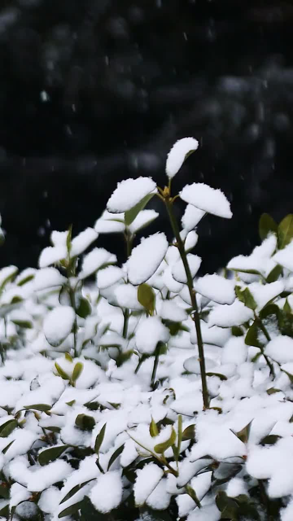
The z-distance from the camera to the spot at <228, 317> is 64.6 cm.
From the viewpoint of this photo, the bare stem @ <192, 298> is 63.4 cm away.
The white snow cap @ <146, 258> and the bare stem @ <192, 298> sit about 5.7 cm from each other.
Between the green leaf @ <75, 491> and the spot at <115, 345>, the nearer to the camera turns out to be the green leaf @ <75, 491>.
